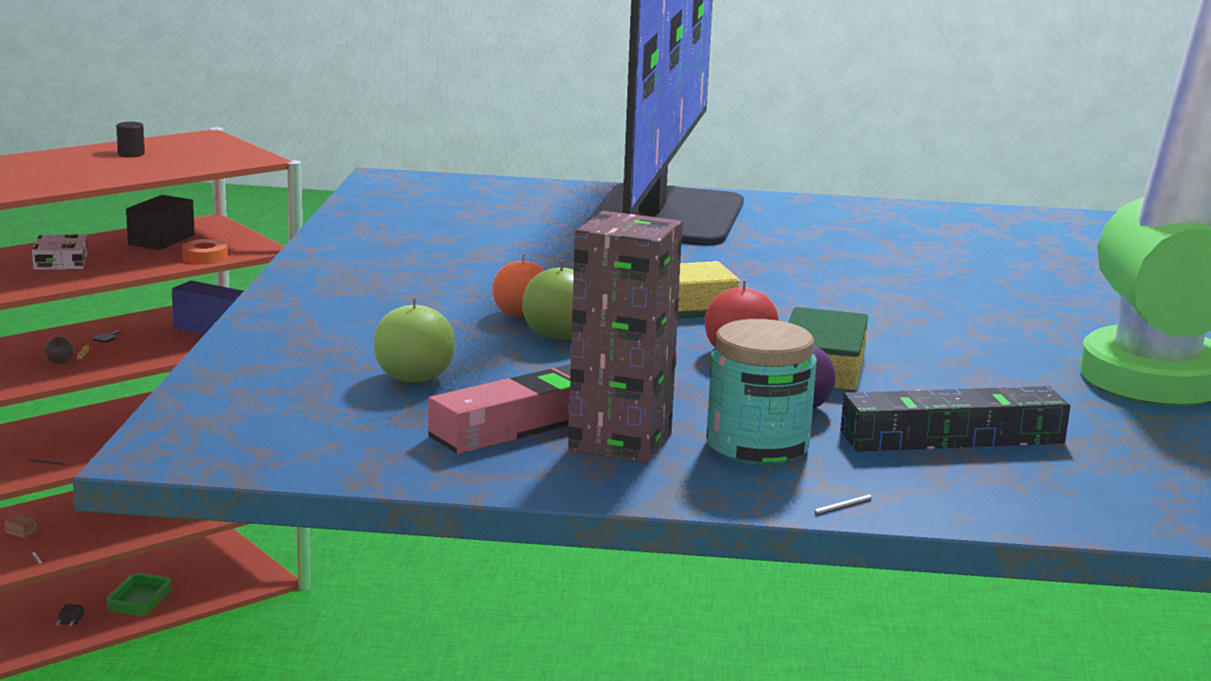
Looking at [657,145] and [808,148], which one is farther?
[808,148]

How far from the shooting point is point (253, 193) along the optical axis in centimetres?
513.1

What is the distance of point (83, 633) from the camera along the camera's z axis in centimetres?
270.6

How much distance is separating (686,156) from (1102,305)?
10.379 ft

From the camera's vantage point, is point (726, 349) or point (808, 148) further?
point (808, 148)

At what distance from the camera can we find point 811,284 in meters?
1.961

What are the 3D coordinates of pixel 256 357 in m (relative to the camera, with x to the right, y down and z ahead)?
(-0.330, 0.016, 1.685)

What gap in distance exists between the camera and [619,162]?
5.064 m

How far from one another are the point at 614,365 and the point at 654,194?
730 mm

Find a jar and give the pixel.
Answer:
(761, 392)

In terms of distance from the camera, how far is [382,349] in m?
1.608

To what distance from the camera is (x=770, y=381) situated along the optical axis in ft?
4.775

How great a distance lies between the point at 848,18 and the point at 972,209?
2678 mm

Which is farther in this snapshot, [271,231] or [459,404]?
[271,231]

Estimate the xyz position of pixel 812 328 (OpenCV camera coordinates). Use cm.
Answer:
(19.7, -1.1, 169.8)

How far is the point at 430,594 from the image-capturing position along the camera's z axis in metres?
2.883

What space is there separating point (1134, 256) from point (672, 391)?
1.497 ft

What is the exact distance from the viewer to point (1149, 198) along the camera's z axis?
5.391ft
